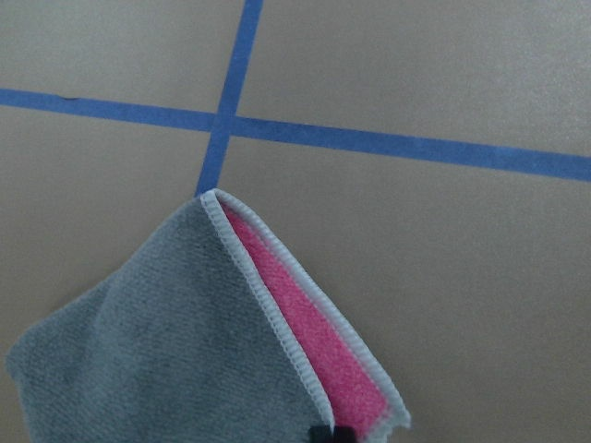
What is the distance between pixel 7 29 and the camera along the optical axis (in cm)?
25.5

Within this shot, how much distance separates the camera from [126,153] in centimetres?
21.7

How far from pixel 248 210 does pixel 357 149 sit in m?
0.056

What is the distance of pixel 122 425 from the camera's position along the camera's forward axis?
0.562ft

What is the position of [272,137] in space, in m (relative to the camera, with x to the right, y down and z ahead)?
(-0.011, -0.039, 0.200)

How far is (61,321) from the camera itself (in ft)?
0.606

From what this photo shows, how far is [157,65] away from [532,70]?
17.9 cm

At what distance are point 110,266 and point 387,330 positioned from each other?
0.133 metres

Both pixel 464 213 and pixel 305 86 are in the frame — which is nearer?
pixel 464 213

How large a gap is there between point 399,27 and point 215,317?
0.506ft

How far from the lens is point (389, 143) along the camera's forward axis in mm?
187

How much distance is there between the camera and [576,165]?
168 mm

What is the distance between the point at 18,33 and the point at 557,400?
1.083 feet

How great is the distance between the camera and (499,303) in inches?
6.46

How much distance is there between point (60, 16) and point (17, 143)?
0.080 metres

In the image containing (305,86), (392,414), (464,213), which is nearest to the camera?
(392,414)

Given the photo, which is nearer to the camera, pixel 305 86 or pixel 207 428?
pixel 207 428

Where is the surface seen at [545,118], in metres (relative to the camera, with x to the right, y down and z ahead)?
(0.103, -0.042, 0.175)

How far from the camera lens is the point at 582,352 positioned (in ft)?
0.508

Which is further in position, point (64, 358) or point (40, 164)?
point (40, 164)

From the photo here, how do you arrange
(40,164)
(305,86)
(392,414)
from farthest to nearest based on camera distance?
(40,164), (305,86), (392,414)

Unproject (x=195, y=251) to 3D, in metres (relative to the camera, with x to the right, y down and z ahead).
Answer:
(-0.041, 0.013, 0.175)

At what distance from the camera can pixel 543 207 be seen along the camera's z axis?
0.550 ft
